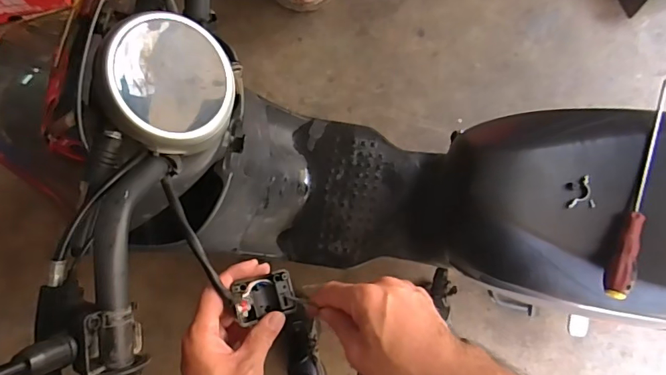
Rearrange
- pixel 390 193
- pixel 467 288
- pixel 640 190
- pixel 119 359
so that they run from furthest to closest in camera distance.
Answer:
pixel 467 288, pixel 390 193, pixel 640 190, pixel 119 359

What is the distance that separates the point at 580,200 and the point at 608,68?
3.926ft

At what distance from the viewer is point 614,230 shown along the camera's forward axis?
0.632 meters

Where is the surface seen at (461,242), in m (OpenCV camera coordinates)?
(0.212, 0.090, 0.754)

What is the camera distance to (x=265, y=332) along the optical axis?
0.406 m

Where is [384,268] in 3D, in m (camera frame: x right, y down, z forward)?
(0.167, 0.259, 1.473)

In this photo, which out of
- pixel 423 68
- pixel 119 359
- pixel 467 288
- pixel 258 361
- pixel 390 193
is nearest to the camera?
pixel 119 359

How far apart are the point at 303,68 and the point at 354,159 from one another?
1.663 feet

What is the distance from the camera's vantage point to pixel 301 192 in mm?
1131

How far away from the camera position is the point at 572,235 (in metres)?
0.650

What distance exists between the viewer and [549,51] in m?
1.560

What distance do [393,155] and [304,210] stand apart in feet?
0.861

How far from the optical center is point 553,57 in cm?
155.2

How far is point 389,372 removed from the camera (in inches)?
13.91

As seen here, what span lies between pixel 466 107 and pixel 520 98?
9.63 inches

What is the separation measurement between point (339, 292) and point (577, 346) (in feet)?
4.361

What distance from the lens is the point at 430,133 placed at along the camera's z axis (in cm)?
147.1

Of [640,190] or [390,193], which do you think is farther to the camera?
[390,193]

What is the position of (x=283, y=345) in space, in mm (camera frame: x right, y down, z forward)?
(-152, 482, 1402)

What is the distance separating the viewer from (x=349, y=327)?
15.02 inches

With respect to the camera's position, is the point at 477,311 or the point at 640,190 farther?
the point at 477,311

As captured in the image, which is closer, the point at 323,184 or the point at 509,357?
the point at 323,184

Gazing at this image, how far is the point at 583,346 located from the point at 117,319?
1.496 metres
